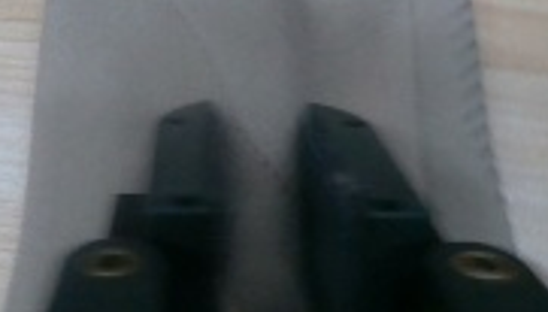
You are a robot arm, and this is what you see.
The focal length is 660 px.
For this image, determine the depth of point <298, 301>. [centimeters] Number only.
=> 9.3
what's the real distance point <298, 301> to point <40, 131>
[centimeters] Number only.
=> 4.9
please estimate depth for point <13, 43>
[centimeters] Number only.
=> 12.4
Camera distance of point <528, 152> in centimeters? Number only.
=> 12.3
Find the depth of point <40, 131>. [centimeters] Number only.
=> 10.5
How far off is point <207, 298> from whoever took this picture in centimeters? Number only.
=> 7.7
